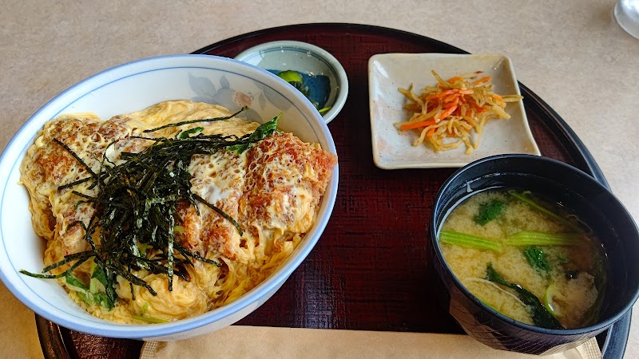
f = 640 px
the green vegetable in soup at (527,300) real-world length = 0.05 m
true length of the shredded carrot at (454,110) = 0.09 m
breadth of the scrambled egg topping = 0.14 m
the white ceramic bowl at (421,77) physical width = 0.11 m
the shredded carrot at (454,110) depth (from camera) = 0.45 m
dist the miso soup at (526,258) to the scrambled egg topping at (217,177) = 0.16 m
